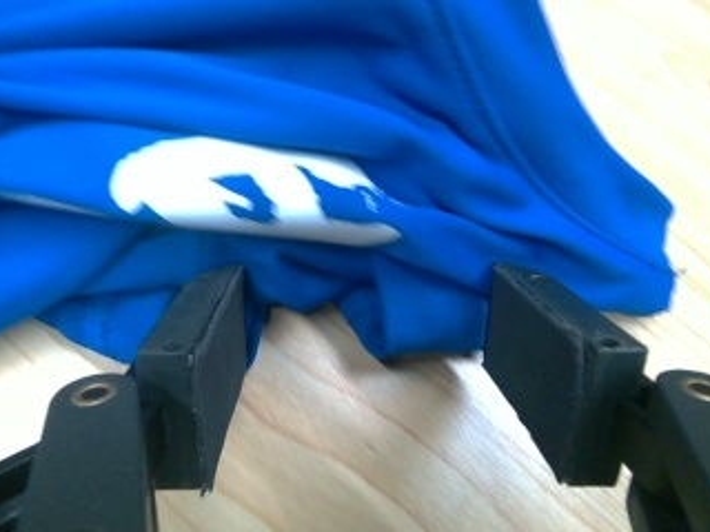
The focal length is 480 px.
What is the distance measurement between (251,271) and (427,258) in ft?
0.113

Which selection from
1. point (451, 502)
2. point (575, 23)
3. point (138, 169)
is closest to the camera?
point (138, 169)

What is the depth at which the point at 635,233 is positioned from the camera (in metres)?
0.117

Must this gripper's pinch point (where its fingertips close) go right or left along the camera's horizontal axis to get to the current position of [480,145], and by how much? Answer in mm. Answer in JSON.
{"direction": "right", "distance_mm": 24}

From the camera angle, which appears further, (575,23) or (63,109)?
(575,23)

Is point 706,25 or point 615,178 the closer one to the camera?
point 615,178

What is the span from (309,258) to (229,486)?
0.161 ft

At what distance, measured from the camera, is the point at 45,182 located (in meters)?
0.081

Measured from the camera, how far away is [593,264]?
0.106 metres

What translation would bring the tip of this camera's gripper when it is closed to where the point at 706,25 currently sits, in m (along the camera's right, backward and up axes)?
(0.132, -0.080, 0.100)

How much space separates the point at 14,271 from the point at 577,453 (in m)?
0.098

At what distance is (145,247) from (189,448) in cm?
4.3

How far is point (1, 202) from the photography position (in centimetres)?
8.7

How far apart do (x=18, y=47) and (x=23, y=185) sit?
0.103ft

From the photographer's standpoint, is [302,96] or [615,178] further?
[615,178]

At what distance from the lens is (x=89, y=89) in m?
0.087

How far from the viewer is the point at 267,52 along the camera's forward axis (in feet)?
0.318

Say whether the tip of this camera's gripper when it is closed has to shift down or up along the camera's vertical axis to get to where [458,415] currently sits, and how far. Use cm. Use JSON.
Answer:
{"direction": "down", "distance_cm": 2.6}

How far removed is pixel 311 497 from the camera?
9.8 centimetres

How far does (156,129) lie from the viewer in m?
0.088

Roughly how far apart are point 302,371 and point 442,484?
0.128 ft

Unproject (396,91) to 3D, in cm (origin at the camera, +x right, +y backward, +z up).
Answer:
(0.8, -10.0, 3.6)

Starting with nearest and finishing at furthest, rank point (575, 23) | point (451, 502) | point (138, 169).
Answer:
point (138, 169) < point (451, 502) < point (575, 23)

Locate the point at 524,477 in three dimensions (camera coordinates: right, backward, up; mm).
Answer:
(38, -111, -48)

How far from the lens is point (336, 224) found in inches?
3.44

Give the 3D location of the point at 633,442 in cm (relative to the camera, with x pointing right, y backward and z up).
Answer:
(3.8, -6.9, -2.4)

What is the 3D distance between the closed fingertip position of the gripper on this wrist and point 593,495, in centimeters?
6.9
